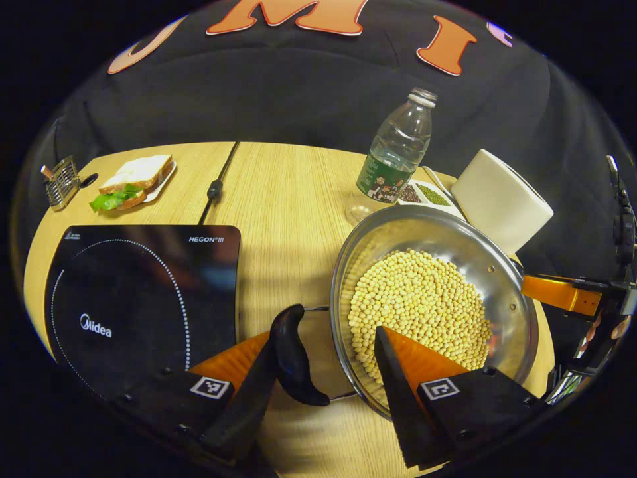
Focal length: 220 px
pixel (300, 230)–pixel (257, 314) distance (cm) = 12.8
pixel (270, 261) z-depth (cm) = 21.9
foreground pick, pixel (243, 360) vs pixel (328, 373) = pixel (243, 360)
